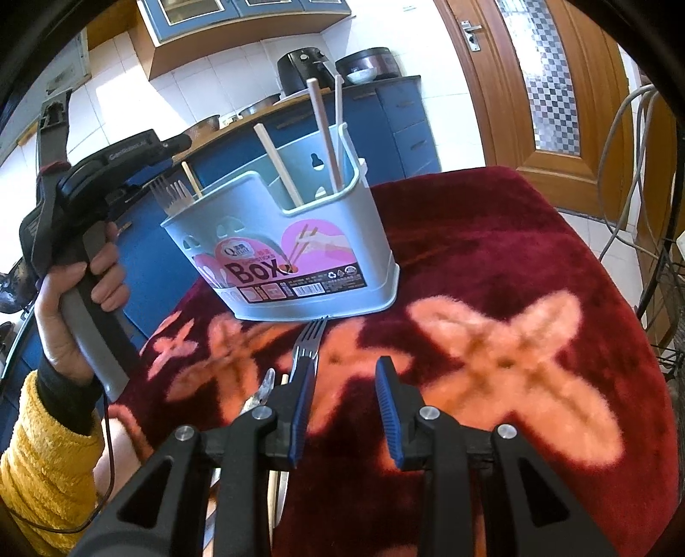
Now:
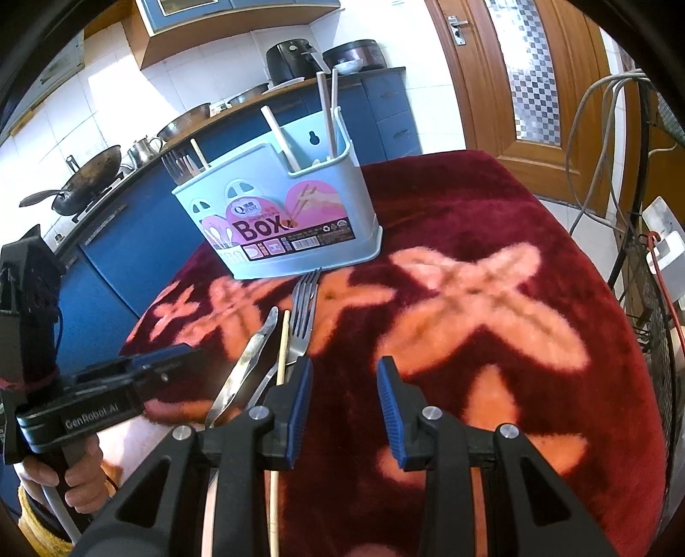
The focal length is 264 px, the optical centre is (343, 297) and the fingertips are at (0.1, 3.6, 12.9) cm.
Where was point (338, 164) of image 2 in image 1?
[343, 199]
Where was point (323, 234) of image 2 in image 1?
[328, 281]
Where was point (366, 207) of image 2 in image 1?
[379, 244]
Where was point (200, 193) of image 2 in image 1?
[188, 229]
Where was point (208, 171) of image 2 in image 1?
[195, 204]
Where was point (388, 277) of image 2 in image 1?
[404, 339]
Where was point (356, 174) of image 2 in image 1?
[366, 206]
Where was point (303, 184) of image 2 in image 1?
[301, 224]
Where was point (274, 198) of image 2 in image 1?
[269, 239]
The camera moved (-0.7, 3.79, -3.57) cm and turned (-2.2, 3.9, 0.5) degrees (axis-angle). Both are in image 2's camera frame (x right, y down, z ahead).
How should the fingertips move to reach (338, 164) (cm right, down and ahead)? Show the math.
Match in image 1: (343, 199)
Lens distortion: too large to triangulate
Estimated depth ~ 18.9 cm
Right of the camera ~ -0.4 cm
Down from the camera ~ -10.5 cm
Offset = (right, down, depth) - fingertips = (-0.4, -10.5, 18.9) - (0.1, 3.6, 12.9) = (-0.5, -14.1, 6.0) cm
Is that point where the fingertips would close? no
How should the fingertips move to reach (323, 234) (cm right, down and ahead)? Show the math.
Match in image 1: (328, 281)
Lens distortion: small
With the camera's turn undone = (328, 281) rotated by (2.2, -3.9, -0.5) degrees = (310, 271)
Parallax in y = 271 - 234 = 37 px
Pixels from centre = 271 - 297 = -26 px
Depth = (focal length * move down - pixels from centre * move ahead) / parallax = (264 * 3.79 - (-26) * (-3.57)) / 37 = (1000.56 - 92.82) / 37 = 907.74 / 37 = 24.5 cm
Right of the camera ~ -1.9 cm
Down from the camera ~ -6.0 cm
Offset = (right, down, depth) - fingertips = (-1.9, -6.0, 24.5) - (0.1, 3.6, 12.9) = (-2.0, -9.6, 11.6) cm
Is that point where the fingertips would close? no
